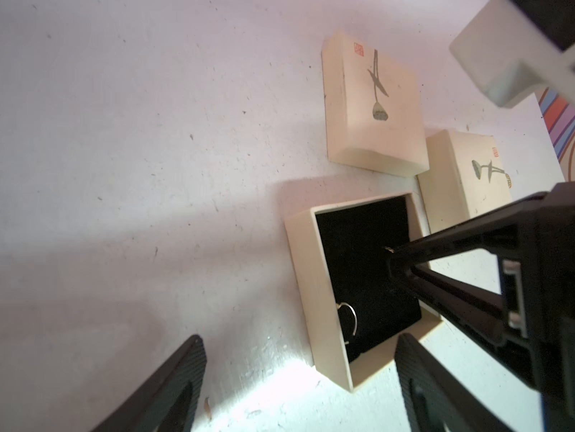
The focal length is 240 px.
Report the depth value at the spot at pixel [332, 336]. 12.4 cm
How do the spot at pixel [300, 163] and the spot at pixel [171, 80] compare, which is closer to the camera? the spot at pixel [171, 80]
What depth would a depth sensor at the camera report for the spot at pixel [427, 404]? 7.7 cm
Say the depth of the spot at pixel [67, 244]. 10.3 cm
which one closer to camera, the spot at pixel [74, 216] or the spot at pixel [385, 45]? the spot at pixel [74, 216]
